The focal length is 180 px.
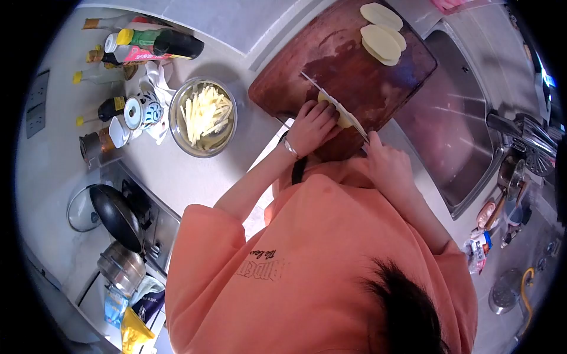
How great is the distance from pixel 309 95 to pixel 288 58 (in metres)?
0.090

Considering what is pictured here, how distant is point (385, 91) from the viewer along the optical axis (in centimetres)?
31.3

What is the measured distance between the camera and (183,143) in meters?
0.376

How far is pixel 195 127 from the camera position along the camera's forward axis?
378 mm

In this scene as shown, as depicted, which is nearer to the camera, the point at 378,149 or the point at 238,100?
the point at 378,149

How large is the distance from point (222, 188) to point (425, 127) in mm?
709

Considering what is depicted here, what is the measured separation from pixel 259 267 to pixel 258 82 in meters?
0.340

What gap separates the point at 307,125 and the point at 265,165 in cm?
11.7

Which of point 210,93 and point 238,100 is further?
point 238,100

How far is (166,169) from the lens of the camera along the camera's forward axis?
0.475 meters

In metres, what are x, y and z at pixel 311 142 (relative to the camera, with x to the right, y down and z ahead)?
(0.034, -0.071, 0.332)

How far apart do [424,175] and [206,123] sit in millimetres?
590

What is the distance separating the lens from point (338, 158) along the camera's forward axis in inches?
15.42

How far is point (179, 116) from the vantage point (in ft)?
1.199

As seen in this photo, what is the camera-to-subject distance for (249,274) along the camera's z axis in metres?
0.171

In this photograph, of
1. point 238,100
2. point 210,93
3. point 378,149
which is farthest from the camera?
point 238,100

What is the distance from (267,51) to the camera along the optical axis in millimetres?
302

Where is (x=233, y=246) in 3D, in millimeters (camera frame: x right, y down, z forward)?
(-89, 100, 254)

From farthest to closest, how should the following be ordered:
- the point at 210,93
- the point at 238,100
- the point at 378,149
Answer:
1. the point at 238,100
2. the point at 210,93
3. the point at 378,149

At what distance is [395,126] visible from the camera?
38.7cm

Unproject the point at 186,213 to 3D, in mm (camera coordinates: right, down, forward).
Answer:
(-194, 60, 291)

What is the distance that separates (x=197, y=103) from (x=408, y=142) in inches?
20.78
